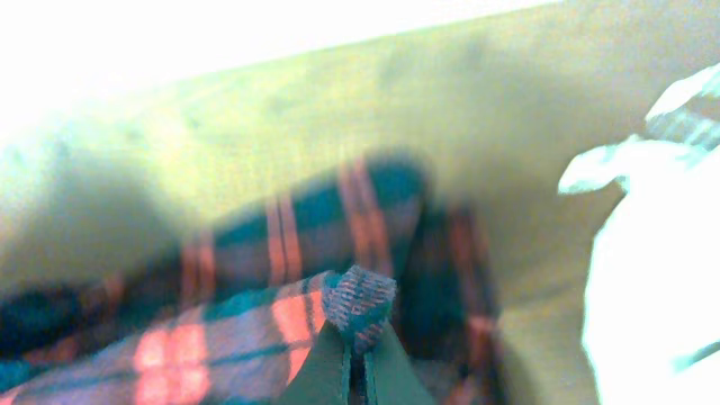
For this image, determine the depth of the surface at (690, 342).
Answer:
~9.2 inches.
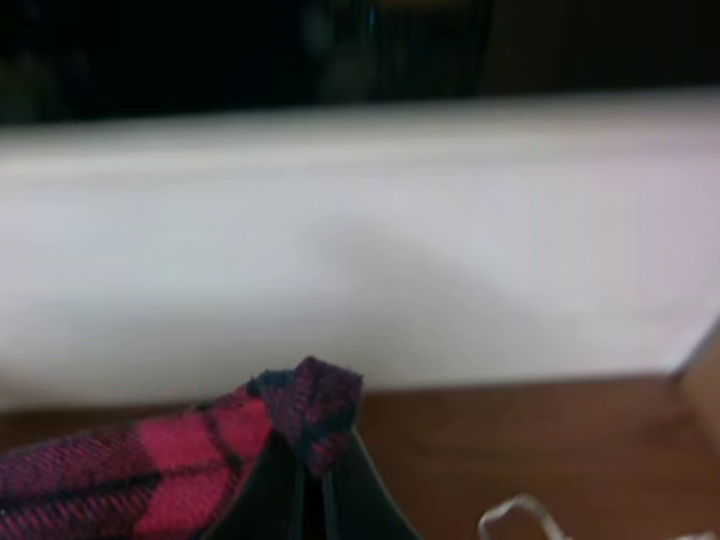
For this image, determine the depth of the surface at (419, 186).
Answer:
~18.1 inches.
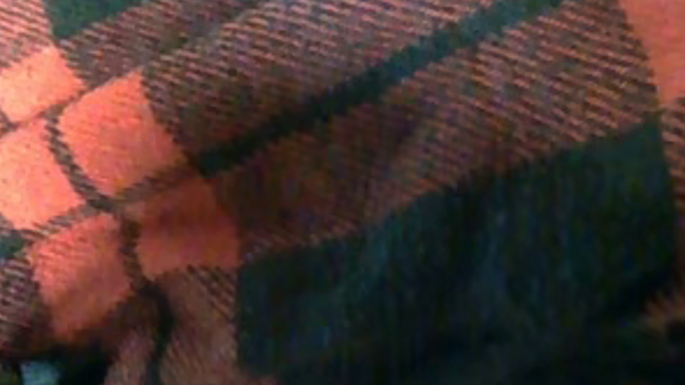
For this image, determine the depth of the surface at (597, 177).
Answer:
~2.7 inches.
